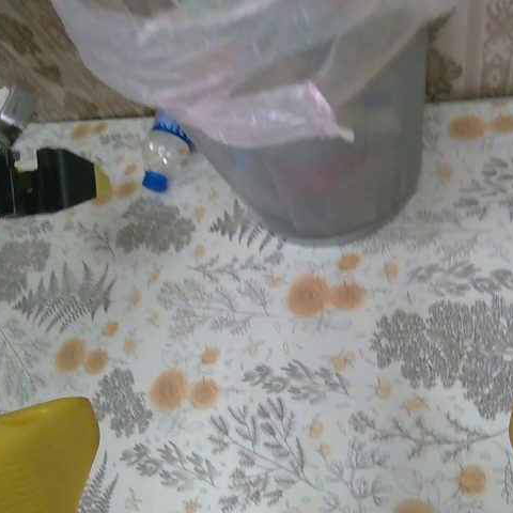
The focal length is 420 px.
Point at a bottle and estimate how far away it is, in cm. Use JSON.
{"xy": [166, 150], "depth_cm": 55.2}
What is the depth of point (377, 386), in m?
0.37
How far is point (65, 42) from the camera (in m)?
0.58
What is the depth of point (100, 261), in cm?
54.3
